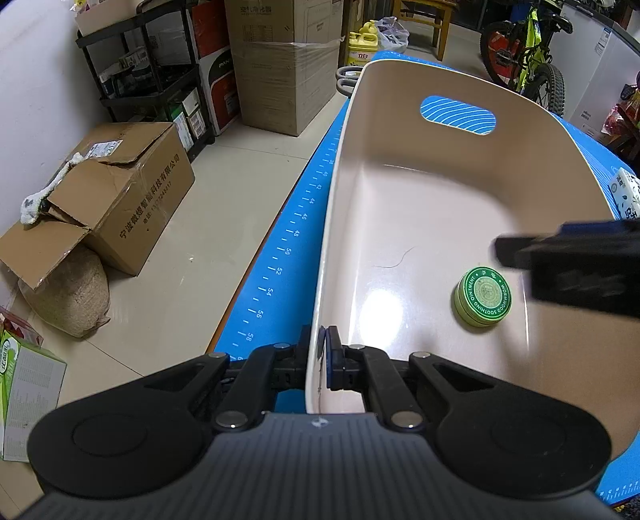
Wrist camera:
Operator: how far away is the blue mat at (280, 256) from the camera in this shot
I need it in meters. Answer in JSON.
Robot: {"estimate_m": 0.245}
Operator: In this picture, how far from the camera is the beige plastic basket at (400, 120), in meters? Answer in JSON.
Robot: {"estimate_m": 0.266}
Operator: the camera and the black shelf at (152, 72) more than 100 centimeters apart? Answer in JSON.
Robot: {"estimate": false}
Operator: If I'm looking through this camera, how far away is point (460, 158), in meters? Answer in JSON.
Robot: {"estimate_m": 0.286}
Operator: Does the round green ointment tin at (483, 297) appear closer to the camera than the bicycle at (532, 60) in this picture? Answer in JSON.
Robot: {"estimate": true}
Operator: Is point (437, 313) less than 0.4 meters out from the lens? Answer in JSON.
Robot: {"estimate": true}
